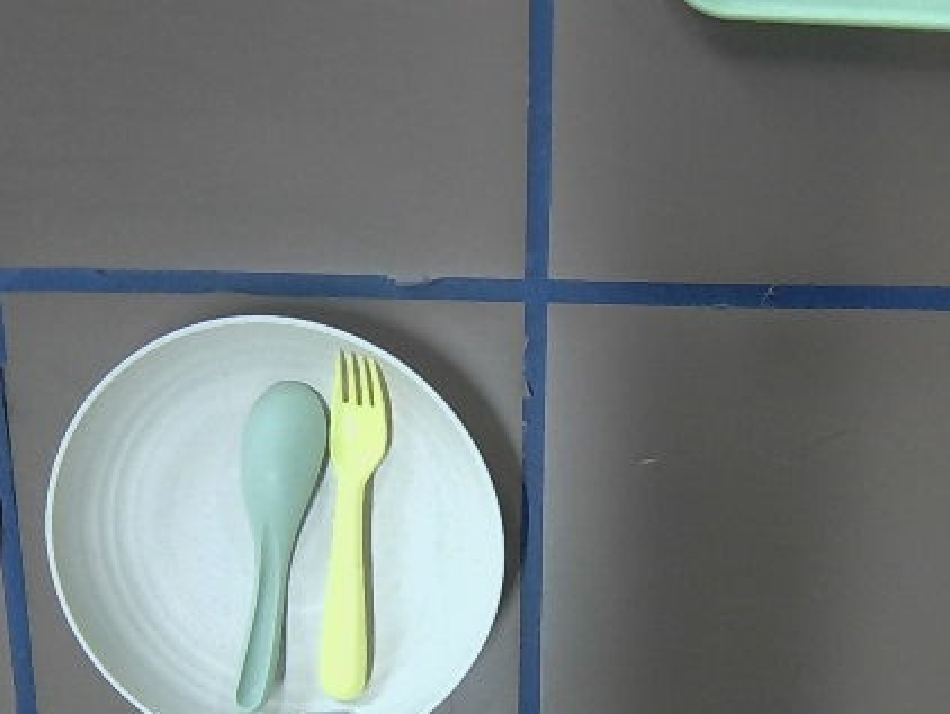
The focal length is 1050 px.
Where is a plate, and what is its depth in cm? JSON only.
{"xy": [149, 532], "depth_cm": 47.5}
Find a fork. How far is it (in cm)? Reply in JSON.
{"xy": [359, 440], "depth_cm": 45.5}
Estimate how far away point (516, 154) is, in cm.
43.6
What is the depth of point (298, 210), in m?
0.445
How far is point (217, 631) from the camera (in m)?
0.486
